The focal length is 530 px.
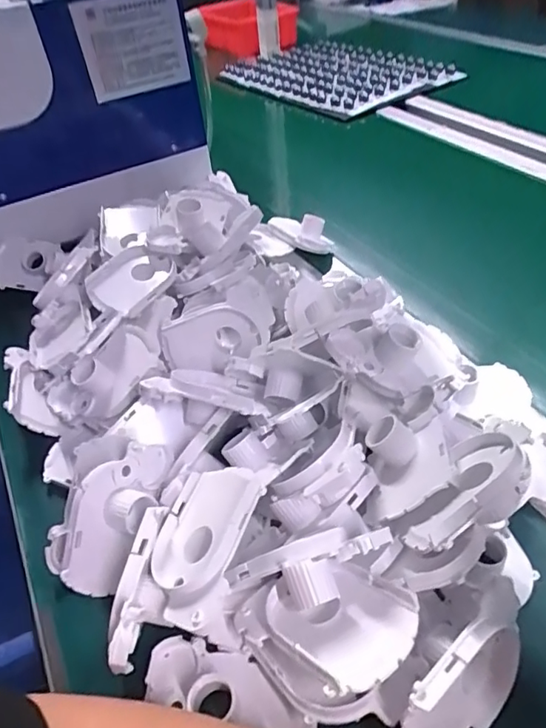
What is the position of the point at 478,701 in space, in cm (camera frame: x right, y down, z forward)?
(11.5, 18.8, 29.5)

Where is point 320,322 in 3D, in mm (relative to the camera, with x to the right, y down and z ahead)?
(35, -30, 392)

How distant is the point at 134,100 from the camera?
0.638 meters

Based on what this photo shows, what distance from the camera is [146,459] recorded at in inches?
14.92

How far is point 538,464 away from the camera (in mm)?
370

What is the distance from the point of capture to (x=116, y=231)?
604mm

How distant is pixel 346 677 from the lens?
260 mm

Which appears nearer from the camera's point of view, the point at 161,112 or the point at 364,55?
the point at 161,112

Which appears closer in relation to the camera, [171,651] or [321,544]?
[321,544]

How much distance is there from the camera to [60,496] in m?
0.442

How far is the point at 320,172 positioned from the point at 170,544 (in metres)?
1.040

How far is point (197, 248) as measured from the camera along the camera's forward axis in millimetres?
507

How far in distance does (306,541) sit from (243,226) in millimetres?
316

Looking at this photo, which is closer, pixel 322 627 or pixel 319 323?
pixel 322 627

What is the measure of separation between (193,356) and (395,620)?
0.277 metres

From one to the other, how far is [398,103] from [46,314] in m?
0.783

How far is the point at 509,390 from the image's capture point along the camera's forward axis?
1.514 feet

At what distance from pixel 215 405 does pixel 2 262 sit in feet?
1.324

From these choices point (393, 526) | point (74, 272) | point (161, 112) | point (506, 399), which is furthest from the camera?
point (161, 112)

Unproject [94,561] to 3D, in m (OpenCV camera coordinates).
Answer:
(-0.117, 0.129, 0.346)

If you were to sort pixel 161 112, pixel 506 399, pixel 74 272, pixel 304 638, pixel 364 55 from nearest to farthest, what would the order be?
1. pixel 304 638
2. pixel 506 399
3. pixel 74 272
4. pixel 161 112
5. pixel 364 55

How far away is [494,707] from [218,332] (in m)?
0.330

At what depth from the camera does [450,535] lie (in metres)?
0.285
